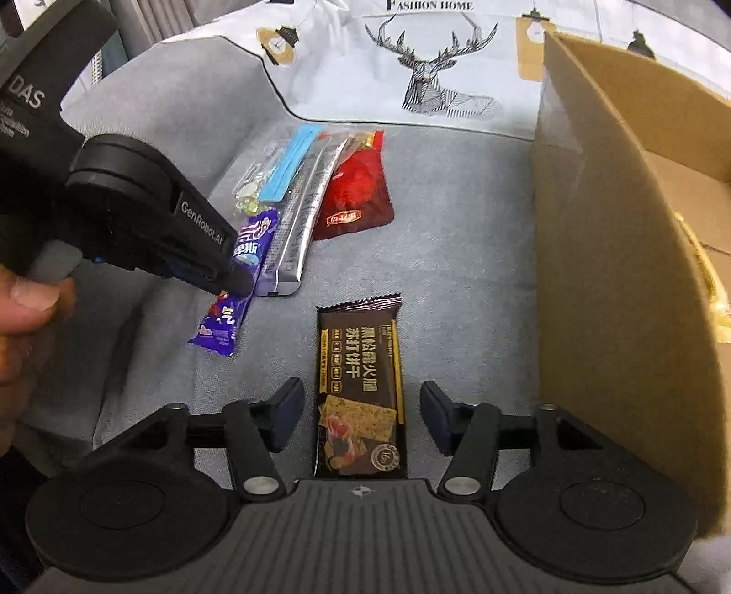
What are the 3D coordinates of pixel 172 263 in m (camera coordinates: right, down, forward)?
(-0.095, -0.021, 0.148)

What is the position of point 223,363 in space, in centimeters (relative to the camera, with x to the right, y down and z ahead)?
(-9.1, 3.7, 20.5)

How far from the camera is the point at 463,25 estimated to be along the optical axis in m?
0.335

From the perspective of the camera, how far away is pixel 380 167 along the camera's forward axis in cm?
28.9

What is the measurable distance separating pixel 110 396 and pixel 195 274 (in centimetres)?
14.1

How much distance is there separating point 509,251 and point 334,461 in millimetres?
184

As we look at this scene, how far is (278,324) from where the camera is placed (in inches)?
8.50

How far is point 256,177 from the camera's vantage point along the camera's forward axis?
0.289 metres

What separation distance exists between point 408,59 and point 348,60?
0.292ft

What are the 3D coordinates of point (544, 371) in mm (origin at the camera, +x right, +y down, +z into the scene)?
(98, 36, 165)

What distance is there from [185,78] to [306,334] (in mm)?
248

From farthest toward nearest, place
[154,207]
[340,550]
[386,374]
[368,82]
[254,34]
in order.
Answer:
[368,82] > [254,34] > [386,374] > [154,207] > [340,550]

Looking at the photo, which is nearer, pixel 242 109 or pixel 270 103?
pixel 242 109

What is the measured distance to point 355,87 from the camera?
38.6cm

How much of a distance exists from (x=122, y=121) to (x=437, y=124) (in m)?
0.307

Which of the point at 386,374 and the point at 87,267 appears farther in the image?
the point at 87,267

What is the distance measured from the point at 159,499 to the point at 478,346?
0.174 metres

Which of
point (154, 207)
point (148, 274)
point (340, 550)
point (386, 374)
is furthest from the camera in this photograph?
point (148, 274)

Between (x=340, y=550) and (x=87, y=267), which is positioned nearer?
(x=340, y=550)

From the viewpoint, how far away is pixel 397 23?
0.362 m

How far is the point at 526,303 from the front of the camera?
0.200 metres

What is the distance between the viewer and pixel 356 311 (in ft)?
0.513

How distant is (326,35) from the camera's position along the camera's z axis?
1.242 ft
